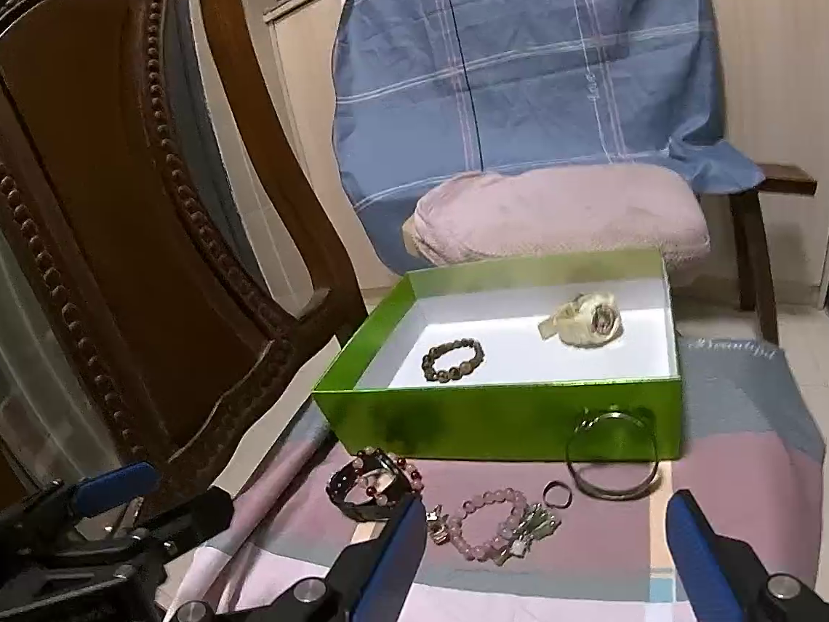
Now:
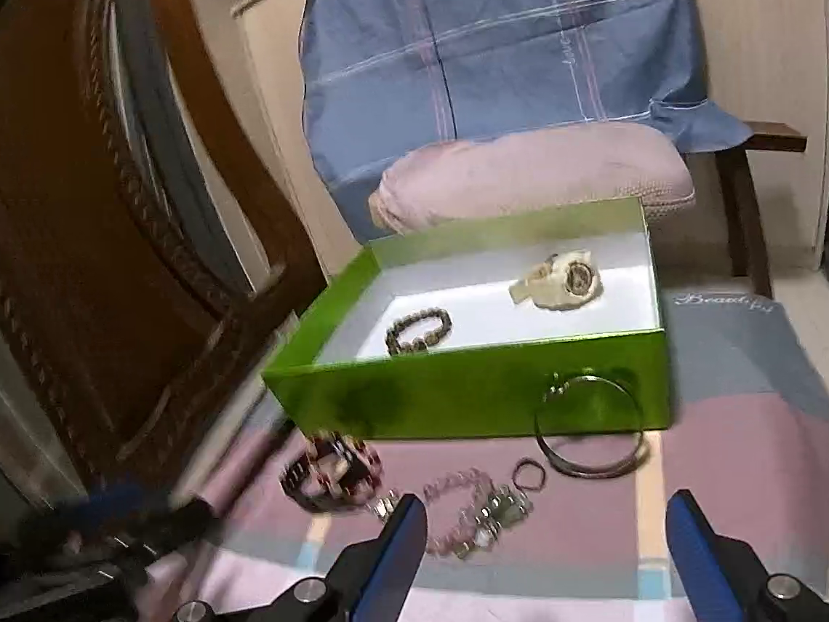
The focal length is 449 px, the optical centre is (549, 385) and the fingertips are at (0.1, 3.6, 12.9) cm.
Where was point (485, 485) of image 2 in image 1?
[520, 502]
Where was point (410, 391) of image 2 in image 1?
[449, 415]
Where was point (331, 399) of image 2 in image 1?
[375, 418]
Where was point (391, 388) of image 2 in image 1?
[432, 412]
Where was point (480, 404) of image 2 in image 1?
[514, 431]
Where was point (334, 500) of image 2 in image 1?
[380, 509]
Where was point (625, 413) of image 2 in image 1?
[642, 445]
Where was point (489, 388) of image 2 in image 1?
[523, 418]
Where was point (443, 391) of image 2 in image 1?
[480, 418]
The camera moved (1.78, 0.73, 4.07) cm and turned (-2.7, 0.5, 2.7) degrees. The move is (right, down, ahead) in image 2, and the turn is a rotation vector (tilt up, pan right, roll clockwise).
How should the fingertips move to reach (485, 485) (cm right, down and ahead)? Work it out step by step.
In image 1: (520, 502)
Lens distortion: small
With the camera's turn undone = (520, 502) rotated by (2.7, -0.5, -2.7) degrees = (521, 481)
Disparity in x = 521 - 485 = 36 px
Pixels from centre = 521 - 549 = -28 px
Depth = (focal length × move right - pixels from centre × move ahead) / disparity = (449 × 1.78 - (-28) × 4.07) / 36 = (799.22 - (-113.96)) / 36 = 913.18 / 36 = 25.4 cm
Right of the camera ≈ -3.7 cm
Down from the camera ≈ 5.8 cm
Offset = (right, down, depth) - fingertips = (-3.7, 5.8, 25.4) - (0.1, 3.6, 12.9) = (-3.8, 2.2, 12.5) cm
Between the fingers? no
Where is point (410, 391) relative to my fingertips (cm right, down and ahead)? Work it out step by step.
In image 1: (449, 415)
Lens distortion: too large to triangulate
Depth by eye ≈ 26.1 cm
Right of the camera ≈ -8.4 cm
Down from the camera ≈ 0.3 cm
Offset = (right, down, depth) - fingertips = (-8.4, 0.3, 26.1) - (0.1, 3.6, 12.9) = (-8.5, -3.3, 13.2) cm
Between the fingers? no
